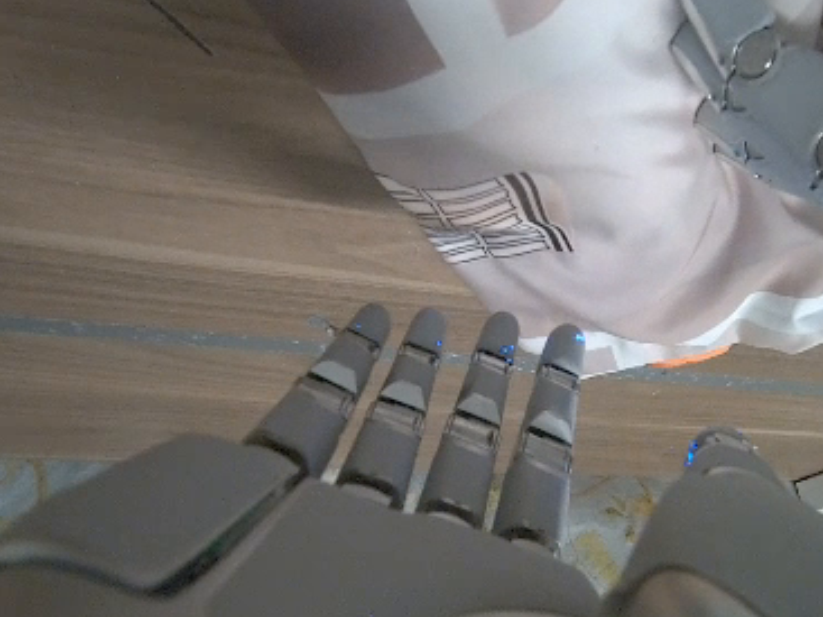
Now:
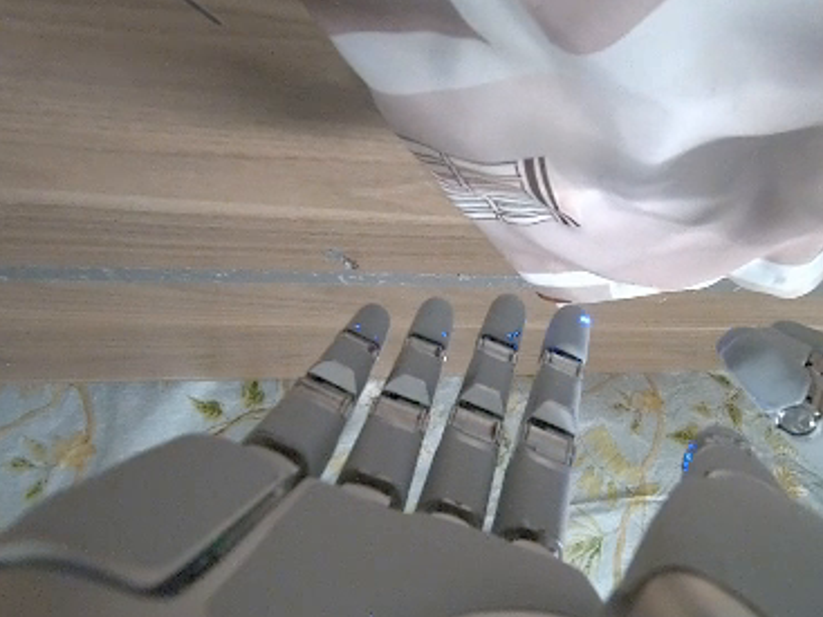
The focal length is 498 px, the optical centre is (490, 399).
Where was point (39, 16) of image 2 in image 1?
[26, 33]
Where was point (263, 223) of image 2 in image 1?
[244, 279]
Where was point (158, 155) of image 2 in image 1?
[138, 196]
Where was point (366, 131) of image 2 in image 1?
[354, 182]
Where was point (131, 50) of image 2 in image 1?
[118, 77]
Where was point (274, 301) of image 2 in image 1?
[252, 372]
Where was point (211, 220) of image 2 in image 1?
[190, 273]
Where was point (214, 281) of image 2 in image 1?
[189, 344]
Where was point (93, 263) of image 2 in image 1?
[62, 315]
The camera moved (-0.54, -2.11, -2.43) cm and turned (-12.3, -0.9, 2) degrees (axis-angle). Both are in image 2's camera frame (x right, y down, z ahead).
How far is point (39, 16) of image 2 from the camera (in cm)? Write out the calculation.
Same point in image 1: (26, 33)
Lens distortion: small, but non-square pixels can throw off triangulation
Depth by eye ~ 16.0 cm
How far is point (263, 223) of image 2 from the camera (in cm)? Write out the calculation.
Same point in image 1: (244, 279)
Lens distortion: small, but non-square pixels can throw off triangulation
Depth by eye ~ 28.0 cm
